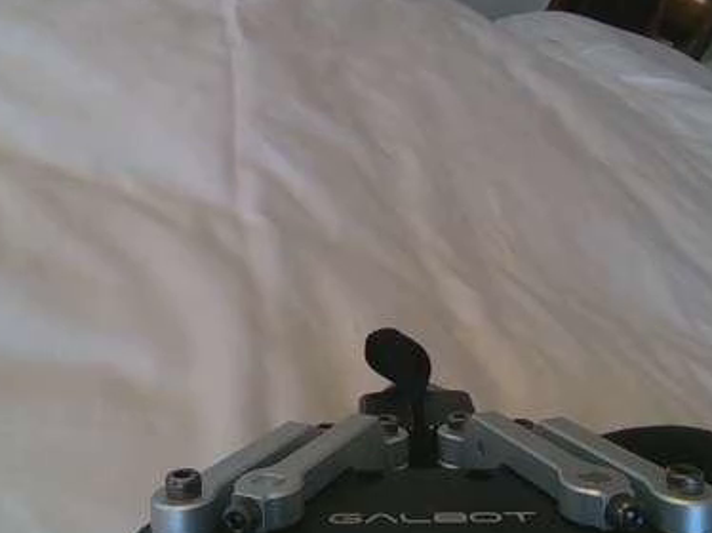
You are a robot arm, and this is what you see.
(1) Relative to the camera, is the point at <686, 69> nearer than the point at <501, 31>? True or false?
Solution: False
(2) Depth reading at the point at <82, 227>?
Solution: Around 0.264 metres
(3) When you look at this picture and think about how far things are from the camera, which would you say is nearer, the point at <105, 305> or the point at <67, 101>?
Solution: The point at <105, 305>
